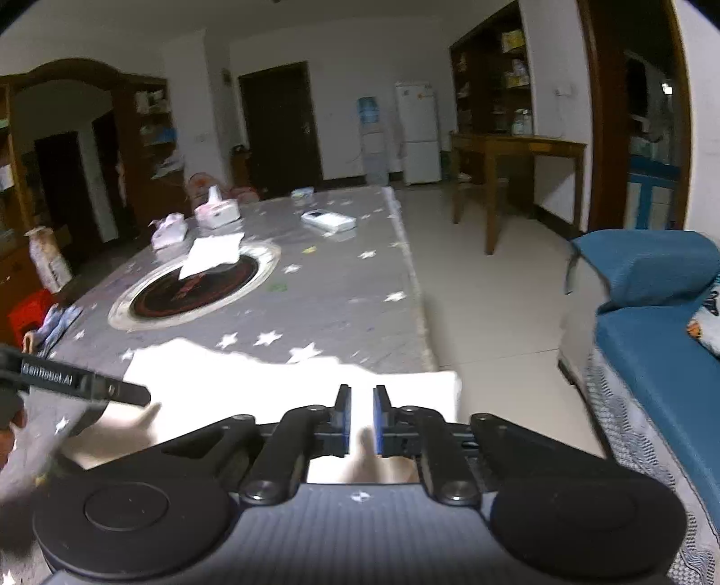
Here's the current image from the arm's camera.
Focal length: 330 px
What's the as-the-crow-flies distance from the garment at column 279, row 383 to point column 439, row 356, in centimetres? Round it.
112 cm
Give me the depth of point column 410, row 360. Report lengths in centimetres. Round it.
28 cm
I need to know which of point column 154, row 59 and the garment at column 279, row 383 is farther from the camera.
point column 154, row 59
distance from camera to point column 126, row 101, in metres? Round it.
2.47 m
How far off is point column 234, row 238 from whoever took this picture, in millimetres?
650 mm
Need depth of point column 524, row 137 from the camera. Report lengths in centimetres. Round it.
168 cm
